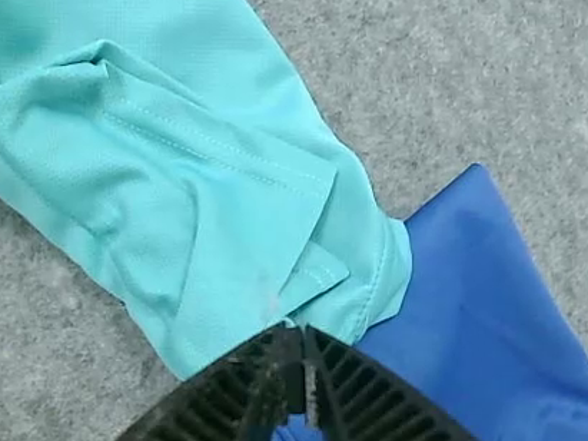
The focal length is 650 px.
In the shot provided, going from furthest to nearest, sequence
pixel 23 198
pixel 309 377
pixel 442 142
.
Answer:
1. pixel 442 142
2. pixel 23 198
3. pixel 309 377

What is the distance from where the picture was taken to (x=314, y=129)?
26.1 centimetres

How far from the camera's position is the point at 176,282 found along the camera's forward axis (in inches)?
9.32

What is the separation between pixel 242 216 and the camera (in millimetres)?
246

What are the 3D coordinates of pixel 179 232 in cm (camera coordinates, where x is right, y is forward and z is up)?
(-4.1, 24.1, -0.5)

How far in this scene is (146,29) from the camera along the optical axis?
252 millimetres

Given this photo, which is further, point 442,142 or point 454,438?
point 442,142

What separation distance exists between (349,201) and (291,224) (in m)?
0.026

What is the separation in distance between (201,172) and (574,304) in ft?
0.700

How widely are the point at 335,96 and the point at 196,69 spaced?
0.205 feet

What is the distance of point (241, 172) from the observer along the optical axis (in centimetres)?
25.1

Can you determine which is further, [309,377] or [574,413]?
[574,413]

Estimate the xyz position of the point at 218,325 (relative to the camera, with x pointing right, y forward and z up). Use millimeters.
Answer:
(-27, 232, -37)

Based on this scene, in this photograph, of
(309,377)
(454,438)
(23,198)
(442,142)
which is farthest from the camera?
(442,142)

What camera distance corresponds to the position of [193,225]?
0.243 m

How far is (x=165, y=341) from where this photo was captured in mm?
236

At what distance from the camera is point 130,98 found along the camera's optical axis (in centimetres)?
24.5

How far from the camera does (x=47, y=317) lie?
0.243 metres

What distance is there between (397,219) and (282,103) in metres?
0.066

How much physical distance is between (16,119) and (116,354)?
0.091 meters

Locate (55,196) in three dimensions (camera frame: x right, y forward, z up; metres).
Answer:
(-0.081, 0.231, 0.008)

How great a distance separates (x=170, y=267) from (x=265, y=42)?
9.8 centimetres
